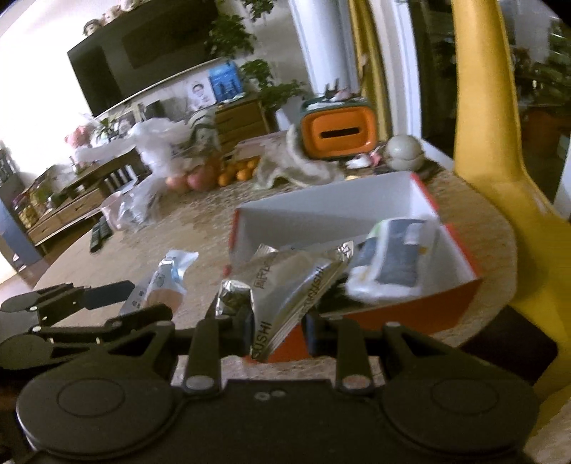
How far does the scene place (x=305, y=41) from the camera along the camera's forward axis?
4.412ft

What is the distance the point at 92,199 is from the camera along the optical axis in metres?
1.734

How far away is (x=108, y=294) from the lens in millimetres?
201

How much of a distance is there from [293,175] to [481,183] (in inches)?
17.06

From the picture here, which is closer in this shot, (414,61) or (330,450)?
(330,450)

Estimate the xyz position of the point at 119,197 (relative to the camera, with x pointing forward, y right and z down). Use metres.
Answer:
(0.665, -0.467, -0.138)

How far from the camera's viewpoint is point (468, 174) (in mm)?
471

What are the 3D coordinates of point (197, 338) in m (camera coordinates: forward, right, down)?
(0.076, -0.025, 0.029)

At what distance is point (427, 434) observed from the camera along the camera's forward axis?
3.6 centimetres

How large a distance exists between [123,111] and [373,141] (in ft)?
6.577

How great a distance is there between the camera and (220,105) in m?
1.647

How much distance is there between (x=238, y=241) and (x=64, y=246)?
8.180 feet

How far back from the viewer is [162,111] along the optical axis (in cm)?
172.0

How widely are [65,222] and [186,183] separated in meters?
1.966

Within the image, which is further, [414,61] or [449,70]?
[449,70]

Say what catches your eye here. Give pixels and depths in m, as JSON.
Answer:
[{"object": "white pouch", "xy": [167, 281], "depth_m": 0.220}, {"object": "crinkled silver foil packet", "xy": [293, 281], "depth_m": 0.121}]

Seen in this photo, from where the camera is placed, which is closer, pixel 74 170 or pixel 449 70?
pixel 449 70

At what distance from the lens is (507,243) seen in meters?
0.333
